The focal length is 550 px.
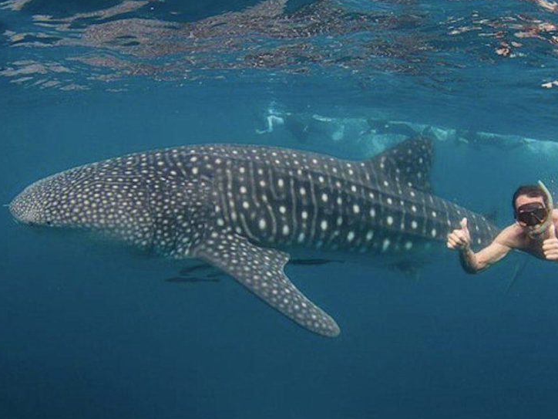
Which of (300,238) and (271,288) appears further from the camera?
(300,238)

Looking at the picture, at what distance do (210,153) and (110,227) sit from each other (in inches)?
78.6

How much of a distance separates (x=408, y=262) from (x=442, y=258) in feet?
2.51

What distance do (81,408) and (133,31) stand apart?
41.0 feet

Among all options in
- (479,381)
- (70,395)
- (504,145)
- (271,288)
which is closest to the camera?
(271,288)

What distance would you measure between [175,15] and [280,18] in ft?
8.38

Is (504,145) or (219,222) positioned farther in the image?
(504,145)

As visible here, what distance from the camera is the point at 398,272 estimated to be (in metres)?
10.9

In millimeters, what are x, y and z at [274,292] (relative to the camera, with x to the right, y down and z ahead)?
(-54, 1056, 7077)

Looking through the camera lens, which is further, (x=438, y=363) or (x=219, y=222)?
(x=438, y=363)

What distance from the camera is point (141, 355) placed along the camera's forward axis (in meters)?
26.2

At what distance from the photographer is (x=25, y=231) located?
27.6ft

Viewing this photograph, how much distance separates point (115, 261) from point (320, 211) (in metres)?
3.25

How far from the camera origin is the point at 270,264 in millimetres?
7798

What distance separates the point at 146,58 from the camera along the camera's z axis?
756 inches

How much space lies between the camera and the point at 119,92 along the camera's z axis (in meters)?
29.0

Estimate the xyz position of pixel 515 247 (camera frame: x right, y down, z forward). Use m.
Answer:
(2.90, 0.46, 6.71)

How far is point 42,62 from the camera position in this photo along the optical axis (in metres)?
19.4

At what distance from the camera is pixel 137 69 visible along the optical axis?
21.5 metres

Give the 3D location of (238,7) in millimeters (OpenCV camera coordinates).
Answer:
(-932, -4657, 12709)

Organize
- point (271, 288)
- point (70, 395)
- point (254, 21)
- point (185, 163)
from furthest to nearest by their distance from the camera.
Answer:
point (70, 395), point (254, 21), point (185, 163), point (271, 288)

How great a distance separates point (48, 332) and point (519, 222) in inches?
1031

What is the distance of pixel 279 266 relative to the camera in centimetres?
785
